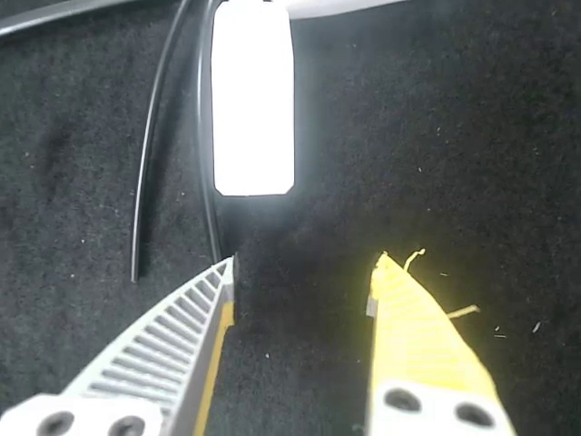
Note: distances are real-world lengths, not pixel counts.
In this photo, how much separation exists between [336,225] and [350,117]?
0.036 metres

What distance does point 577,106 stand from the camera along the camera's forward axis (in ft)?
0.444

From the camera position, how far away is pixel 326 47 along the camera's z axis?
0.438ft

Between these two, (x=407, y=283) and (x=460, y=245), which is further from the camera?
(x=460, y=245)

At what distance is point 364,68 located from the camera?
0.134 metres

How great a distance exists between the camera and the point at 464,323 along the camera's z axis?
14.3 centimetres

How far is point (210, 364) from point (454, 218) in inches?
3.62

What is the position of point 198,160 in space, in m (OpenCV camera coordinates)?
(-0.027, -0.017, 0.137)

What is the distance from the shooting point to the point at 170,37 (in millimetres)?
123

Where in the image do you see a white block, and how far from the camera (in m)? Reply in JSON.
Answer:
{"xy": [252, 100], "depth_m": 0.106}

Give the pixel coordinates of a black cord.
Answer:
(143,173)

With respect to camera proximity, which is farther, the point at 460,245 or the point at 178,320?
the point at 460,245

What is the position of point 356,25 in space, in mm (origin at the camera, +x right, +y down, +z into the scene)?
(24, -60, 133)

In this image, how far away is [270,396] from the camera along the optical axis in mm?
144

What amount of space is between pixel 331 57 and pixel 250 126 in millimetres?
45

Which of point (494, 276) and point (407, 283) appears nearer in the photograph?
point (407, 283)

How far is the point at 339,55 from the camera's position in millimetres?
134

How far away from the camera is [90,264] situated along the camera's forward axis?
5.54 inches

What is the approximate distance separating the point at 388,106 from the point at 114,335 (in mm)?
121
